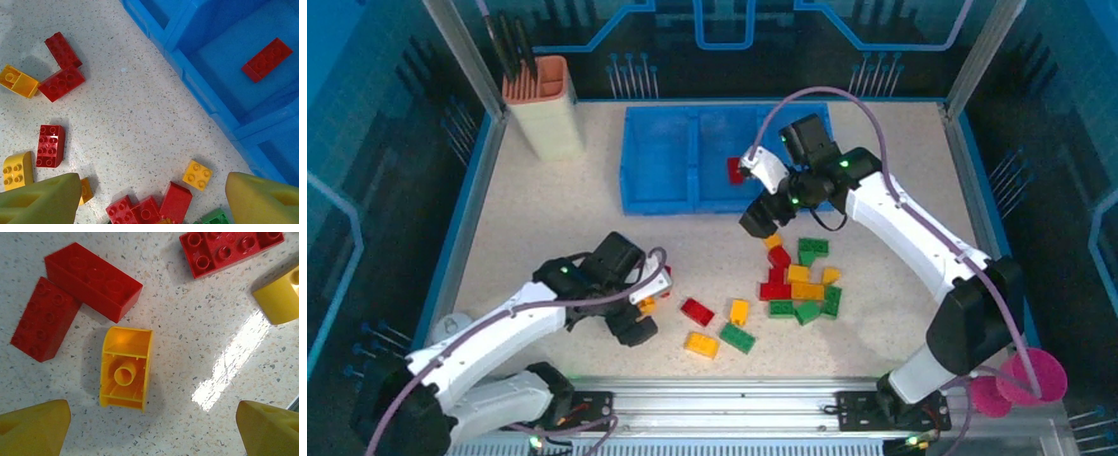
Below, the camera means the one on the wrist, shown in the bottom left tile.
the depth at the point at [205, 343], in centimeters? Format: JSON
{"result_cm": 15}
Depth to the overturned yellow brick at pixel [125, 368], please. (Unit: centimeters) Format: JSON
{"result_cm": 12}
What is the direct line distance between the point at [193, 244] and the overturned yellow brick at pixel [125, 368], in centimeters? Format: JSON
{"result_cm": 10}
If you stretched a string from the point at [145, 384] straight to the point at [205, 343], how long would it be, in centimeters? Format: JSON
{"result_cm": 7}
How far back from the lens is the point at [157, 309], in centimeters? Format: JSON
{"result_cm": 15}
